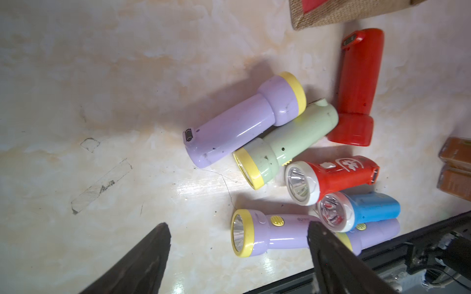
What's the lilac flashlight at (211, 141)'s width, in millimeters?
34 mm.
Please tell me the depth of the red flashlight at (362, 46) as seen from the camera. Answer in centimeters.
17.9 cm.
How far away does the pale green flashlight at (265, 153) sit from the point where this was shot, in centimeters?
15.7 cm.
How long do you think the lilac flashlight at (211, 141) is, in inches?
4.6 in.
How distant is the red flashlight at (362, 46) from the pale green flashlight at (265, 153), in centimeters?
15.5 cm.
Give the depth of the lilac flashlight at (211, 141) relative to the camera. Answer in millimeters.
147 mm.
